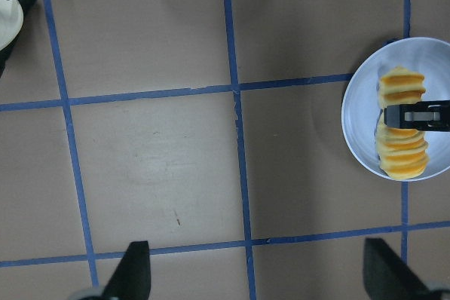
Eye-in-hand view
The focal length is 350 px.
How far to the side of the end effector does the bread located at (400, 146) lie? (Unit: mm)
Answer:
207 mm right
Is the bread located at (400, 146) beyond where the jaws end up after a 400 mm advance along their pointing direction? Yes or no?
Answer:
no
